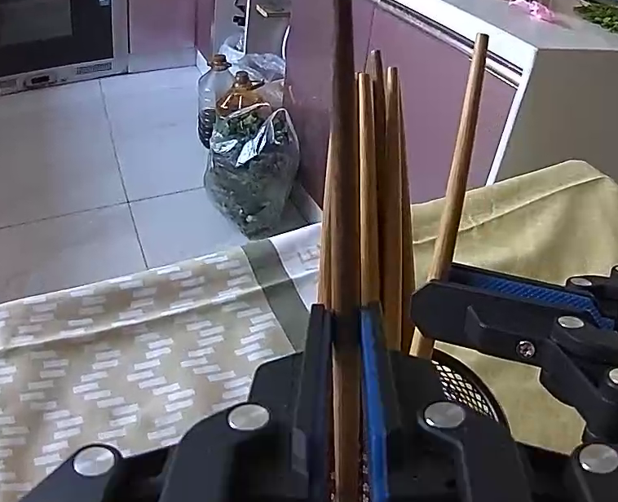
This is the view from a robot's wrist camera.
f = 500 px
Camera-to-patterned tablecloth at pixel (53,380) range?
10.6 inches from the camera.
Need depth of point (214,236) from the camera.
Point (214,236) sits about 57.4 inches away.
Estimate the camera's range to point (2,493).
About 8.3 inches from the camera.
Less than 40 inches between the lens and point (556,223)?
Yes
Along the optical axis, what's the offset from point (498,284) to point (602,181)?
Something like 14.2 inches.
